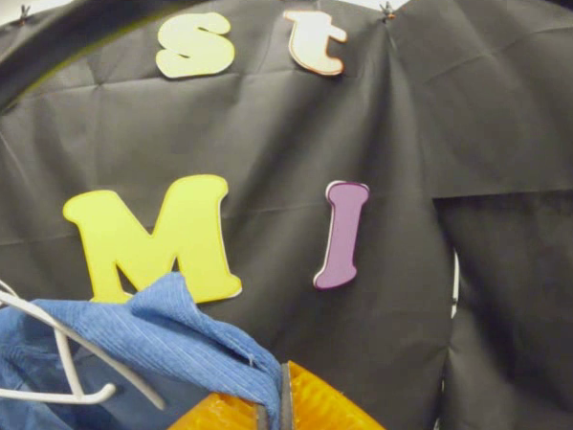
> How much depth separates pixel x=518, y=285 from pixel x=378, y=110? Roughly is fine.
By about 32 cm.
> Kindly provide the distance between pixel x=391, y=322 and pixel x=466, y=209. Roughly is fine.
That's roughly 37 cm.
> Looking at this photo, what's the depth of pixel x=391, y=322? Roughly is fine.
It's about 70 cm away.
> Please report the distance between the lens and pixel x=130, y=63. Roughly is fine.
Pixel x=130, y=63 sits about 58 cm away.
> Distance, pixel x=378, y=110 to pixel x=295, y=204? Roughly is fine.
Roughly 42 cm.
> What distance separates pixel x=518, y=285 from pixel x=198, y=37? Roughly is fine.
It comes to 99 cm.
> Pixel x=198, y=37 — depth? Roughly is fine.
Around 65 cm.
